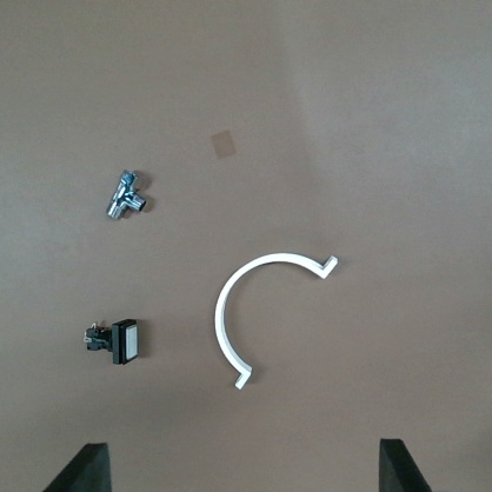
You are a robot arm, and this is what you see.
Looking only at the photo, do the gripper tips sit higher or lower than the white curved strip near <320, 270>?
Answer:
Lower
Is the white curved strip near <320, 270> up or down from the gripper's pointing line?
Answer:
Up
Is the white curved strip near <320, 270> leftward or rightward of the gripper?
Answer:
right
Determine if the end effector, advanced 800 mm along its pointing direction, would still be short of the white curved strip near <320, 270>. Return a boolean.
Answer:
False
